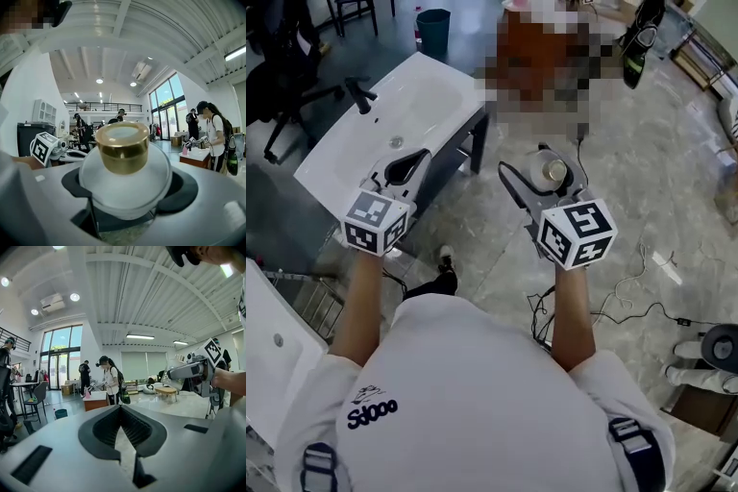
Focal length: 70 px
Am I right that the point at <181, 94> is closer to the camera than the point at <129, 74>, or not? Return a boolean.
true
What is the depth value of the point at <70, 92>?
Roughly 5.67 meters from the viewpoint.
depth of the point at <109, 64>
Around 4.66 meters.
Which is the more distant of the point at <83, 68> and the point at <114, 90>?
Probably the point at <114, 90>.
What's the camera's distance to the point at <149, 80>?
Roughly 5.20 meters from the viewpoint.
